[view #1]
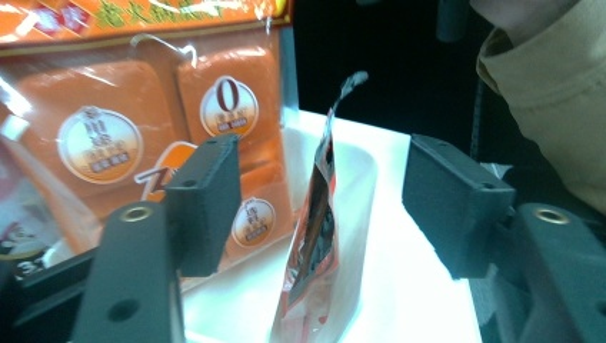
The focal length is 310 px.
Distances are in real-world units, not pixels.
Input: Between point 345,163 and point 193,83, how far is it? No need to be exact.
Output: Point 193,83 and point 345,163 are 121mm apart.
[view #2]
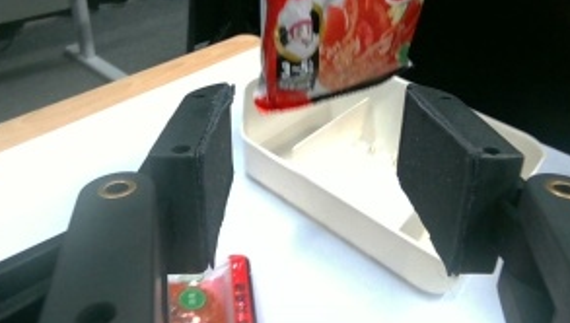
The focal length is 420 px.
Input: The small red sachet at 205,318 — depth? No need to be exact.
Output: The distance between the lens and the small red sachet at 205,318 is 276mm.
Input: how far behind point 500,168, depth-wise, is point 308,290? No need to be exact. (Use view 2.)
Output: Compared with point 500,168, point 308,290 is farther from the lens by 244mm.
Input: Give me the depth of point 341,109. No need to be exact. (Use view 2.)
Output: By my estimate, point 341,109 is 460mm from the camera.
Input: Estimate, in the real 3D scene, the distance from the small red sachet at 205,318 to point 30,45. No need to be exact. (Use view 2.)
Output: Measured point to point, the small red sachet at 205,318 and point 30,45 are 2107mm apart.
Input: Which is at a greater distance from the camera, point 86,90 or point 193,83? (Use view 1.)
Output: Comparing point 86,90 with point 193,83, the object at greater depth is point 193,83.
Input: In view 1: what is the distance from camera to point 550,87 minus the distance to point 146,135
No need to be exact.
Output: The depth gap between point 146,135 and the farther point 550,87 is 116mm.
